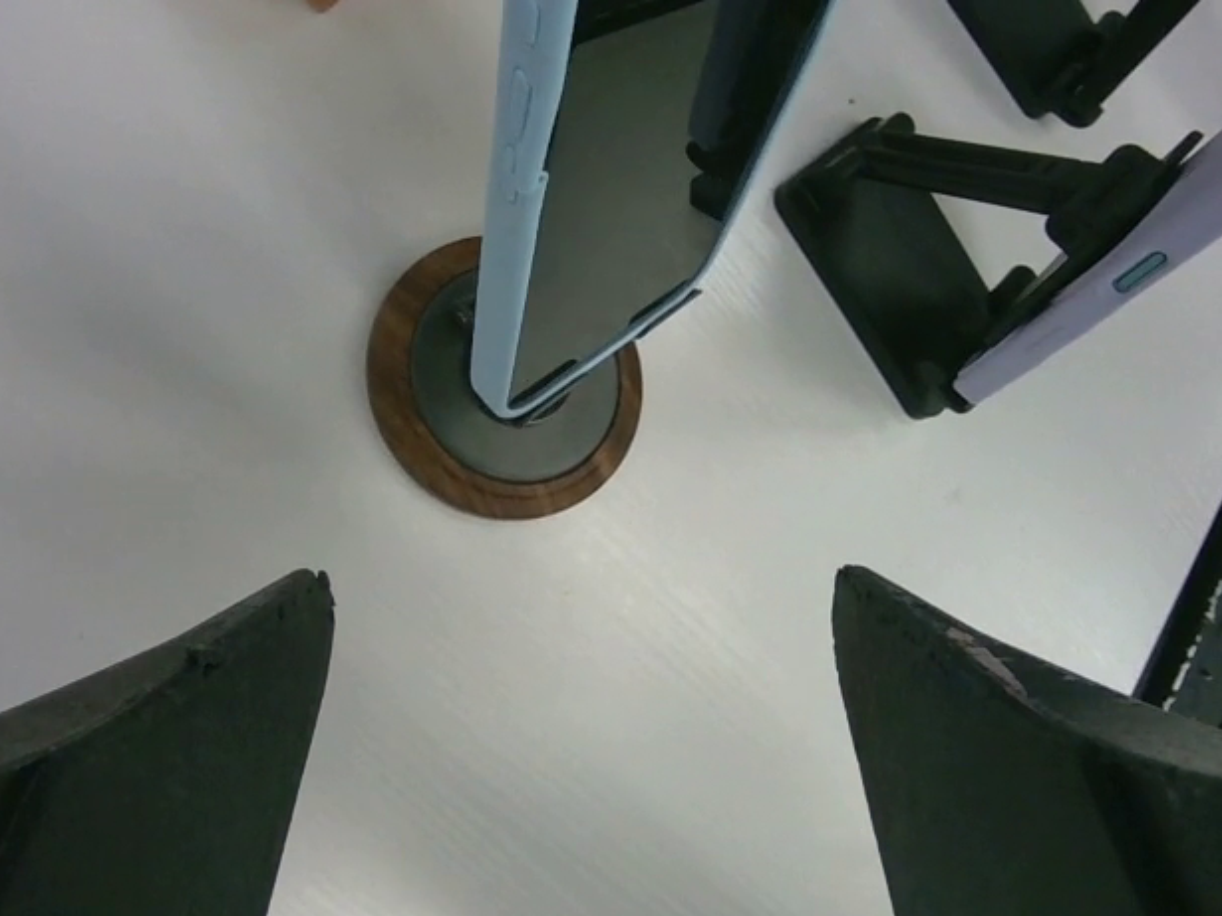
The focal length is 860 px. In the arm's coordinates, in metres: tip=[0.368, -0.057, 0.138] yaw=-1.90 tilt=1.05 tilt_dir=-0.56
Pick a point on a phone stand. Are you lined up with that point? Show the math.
Phone stand: at (503, 467)
Where the gripper would land if lowered straight down: (434, 587)
Gap right in the picture ≈ 0.020 m
Gap up in the picture ≈ 0.037 m
Picture right, in the arm's axes = (cos(yaw), sin(yaw)) = (cos(-1.90), sin(-1.90)) = (-0.323, -0.946)
Picture up, in the arm's axes = (-sin(yaw), cos(yaw)) = (0.946, -0.323)
Move = gap right * picture right + gap up * picture up = 0.020 * (-0.323, -0.946) + 0.037 * (0.946, -0.323) = (0.029, -0.031) m
Target = tip + move = (0.368, -0.057) + (0.029, -0.031) = (0.397, -0.088) m
Distance to move = sqrt(0.029^2 + (-0.031)^2) = 0.042 m
Lined up (within 0.02 m)? 0.042 >= 0.02, so no
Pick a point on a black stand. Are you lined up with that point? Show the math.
Black stand: at (918, 303)
Where the gripper would land if lowered straight down: (434, 587)
Gap right in the picture ≈ 0.200 m
Gap up in the picture ≈ 0.115 m
Picture right, in the arm's axes = (cos(yaw), sin(yaw)) = (cos(-1.90), sin(-1.90)) = (-0.323, -0.946)
Picture up, in the arm's axes = (-sin(yaw), cos(yaw)) = (0.946, -0.323)
Move = gap right * picture right + gap up * picture up = 0.200 * (-0.323, -0.946) + 0.115 * (0.946, -0.323) = (0.044, -0.226) m
Target = tip + move = (0.368, -0.057) + (0.044, -0.226) = (0.412, -0.283) m
Distance to move = sqrt(0.044^2 + (-0.226)^2) = 0.230 m
Lined up (within 0.02 m)? 0.230 >= 0.02, so no
